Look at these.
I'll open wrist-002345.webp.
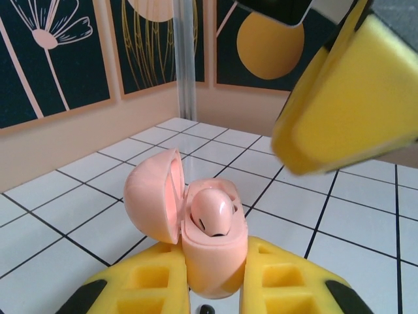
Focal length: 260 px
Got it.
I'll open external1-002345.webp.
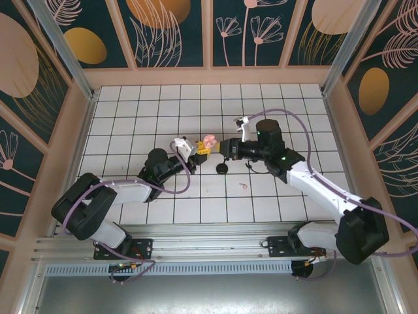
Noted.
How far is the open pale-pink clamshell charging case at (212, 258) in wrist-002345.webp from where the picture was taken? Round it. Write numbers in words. seven centimetres
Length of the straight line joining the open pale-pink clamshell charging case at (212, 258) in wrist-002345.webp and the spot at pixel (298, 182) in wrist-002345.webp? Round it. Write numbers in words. forty-four centimetres
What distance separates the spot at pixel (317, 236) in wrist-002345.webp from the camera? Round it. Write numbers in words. thirty-six centimetres
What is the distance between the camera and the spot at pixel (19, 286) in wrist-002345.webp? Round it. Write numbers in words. thirty centimetres
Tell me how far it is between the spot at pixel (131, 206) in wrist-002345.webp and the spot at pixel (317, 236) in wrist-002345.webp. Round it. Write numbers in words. thirty-four centimetres
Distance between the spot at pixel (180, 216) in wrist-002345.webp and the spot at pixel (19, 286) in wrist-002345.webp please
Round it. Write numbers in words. thirty-two centimetres
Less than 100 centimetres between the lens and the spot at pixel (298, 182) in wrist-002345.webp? yes
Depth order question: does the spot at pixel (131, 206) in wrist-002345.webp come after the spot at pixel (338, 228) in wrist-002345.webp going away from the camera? no
